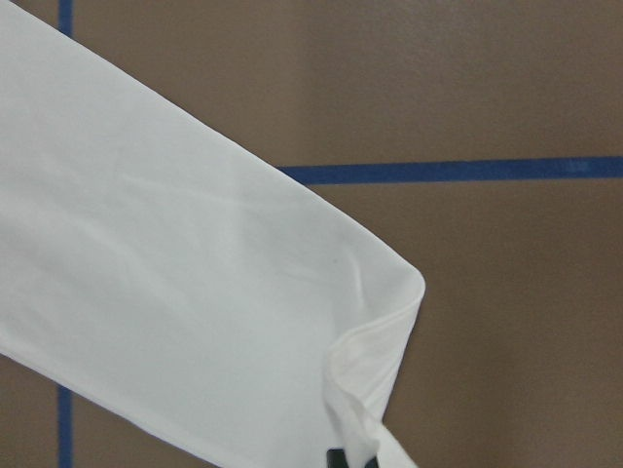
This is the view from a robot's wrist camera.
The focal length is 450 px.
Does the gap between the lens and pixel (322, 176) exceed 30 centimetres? no
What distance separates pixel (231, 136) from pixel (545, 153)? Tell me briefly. ~16.1 centimetres
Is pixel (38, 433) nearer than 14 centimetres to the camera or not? no
